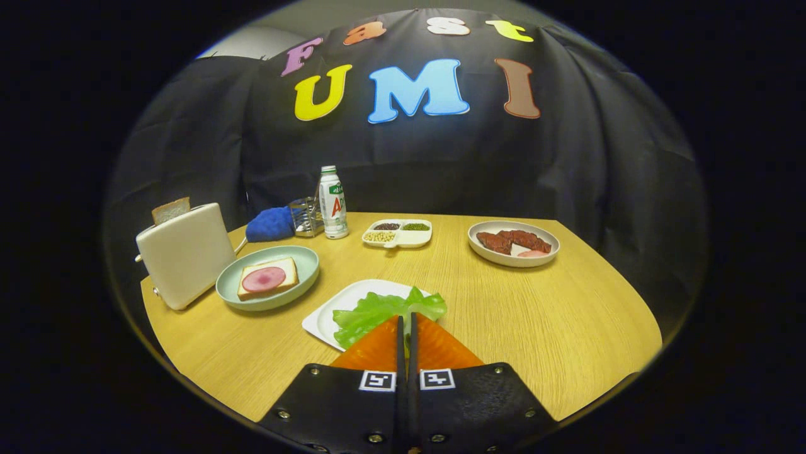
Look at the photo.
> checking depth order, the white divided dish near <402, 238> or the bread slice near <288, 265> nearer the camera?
The bread slice is nearer the lens.
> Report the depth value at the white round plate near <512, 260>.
0.326 m or so.
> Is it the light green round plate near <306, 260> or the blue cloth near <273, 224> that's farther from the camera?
The blue cloth is further.
